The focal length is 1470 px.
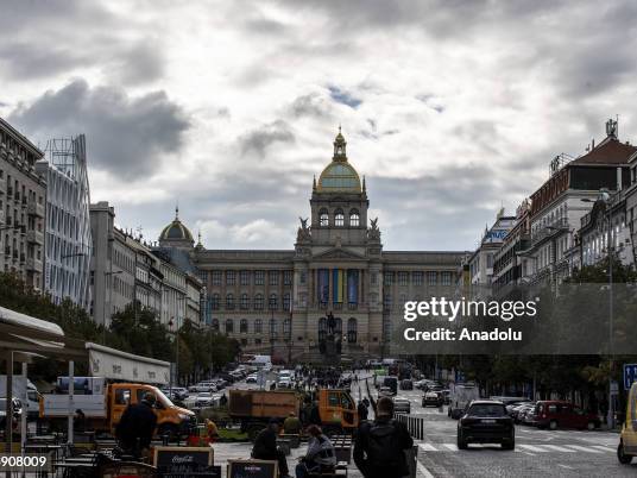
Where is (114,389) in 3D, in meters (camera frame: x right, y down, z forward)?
(-6.83, 5.04, 49.28)

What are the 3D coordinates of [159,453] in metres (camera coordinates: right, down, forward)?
(-2.43, 3.29, 22.57)

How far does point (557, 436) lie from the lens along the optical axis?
59305 mm

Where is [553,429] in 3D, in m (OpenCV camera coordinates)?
(11.51, 9.36, 72.08)

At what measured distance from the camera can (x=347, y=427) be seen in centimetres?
5493

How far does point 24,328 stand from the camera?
69.3 ft

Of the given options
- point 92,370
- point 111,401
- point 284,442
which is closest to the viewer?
point 92,370

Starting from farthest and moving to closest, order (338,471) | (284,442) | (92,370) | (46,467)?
(284,442) → (338,471) → (92,370) → (46,467)

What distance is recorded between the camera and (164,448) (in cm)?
2268

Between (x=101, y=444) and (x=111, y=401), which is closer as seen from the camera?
(x=101, y=444)

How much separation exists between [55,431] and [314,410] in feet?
38.3

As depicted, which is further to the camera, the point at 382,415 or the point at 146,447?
the point at 146,447

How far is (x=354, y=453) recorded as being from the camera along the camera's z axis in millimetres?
16639

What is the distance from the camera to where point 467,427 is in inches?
1778

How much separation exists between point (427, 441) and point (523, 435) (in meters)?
9.32

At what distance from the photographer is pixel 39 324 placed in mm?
22674

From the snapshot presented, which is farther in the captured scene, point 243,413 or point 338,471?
point 243,413

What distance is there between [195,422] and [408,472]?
33767 mm

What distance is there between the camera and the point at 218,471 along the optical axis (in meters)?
21.5

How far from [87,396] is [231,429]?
549 inches

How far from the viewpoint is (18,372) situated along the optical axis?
249 feet

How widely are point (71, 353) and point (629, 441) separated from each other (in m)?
15.6

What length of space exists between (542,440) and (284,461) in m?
33.7
